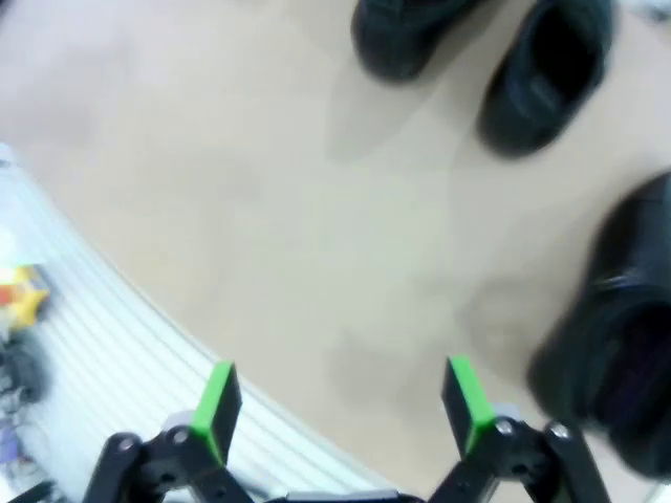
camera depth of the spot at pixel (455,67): 302 millimeters
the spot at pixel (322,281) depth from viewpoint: 322 millimeters
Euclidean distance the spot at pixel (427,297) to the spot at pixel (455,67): 208 millimeters
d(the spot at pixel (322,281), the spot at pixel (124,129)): 271 millimeters
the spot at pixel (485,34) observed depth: 297 millimeters
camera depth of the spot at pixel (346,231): 319 millimeters
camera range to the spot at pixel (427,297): 310 millimeters
